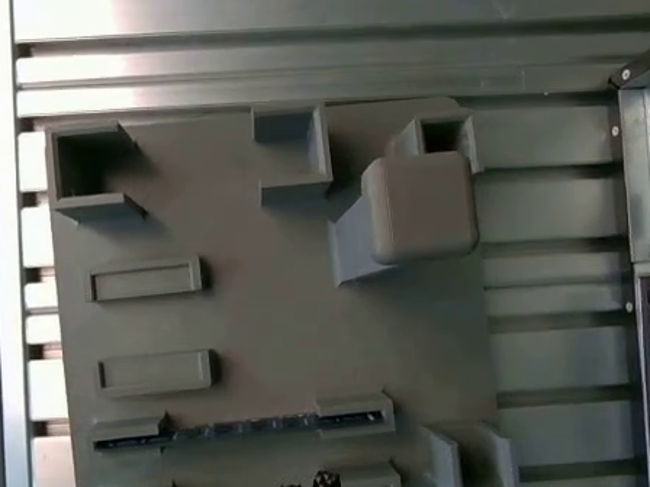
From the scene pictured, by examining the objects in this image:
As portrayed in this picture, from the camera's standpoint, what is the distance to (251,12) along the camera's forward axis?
31.2 cm

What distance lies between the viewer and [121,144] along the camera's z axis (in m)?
0.275

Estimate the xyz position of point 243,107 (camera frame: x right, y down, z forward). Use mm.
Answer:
(-44, -71, 306)

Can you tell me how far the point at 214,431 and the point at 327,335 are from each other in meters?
0.074

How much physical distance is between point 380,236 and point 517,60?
0.211 m

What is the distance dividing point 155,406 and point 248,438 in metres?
0.049

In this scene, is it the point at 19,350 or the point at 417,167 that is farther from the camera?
the point at 19,350

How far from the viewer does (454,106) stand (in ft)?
1.028

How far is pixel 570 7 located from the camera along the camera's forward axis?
333 millimetres

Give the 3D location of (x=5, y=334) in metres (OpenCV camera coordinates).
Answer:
(-0.165, 0.046, 0.278)

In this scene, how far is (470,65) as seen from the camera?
0.323 meters

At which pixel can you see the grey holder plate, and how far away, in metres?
(243,219), 0.292 metres

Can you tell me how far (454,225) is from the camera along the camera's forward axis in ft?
0.527

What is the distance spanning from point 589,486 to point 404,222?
0.233m

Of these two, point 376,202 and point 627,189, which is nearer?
point 376,202

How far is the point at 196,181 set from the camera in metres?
0.292

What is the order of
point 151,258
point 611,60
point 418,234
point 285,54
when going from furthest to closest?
1. point 611,60
2. point 285,54
3. point 151,258
4. point 418,234

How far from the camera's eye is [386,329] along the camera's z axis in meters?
0.296
